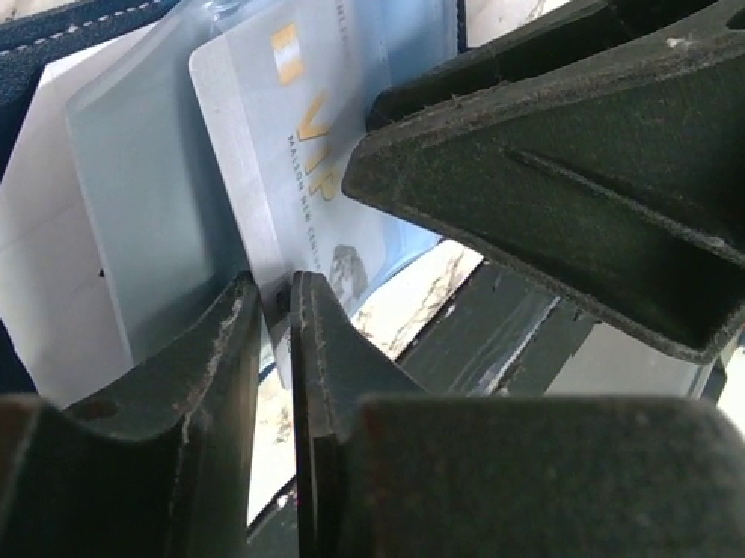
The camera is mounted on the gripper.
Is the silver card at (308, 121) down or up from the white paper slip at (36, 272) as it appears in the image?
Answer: Up.
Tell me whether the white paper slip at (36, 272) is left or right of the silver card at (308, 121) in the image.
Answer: Left.
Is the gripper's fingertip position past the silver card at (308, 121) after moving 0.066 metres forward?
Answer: Yes.
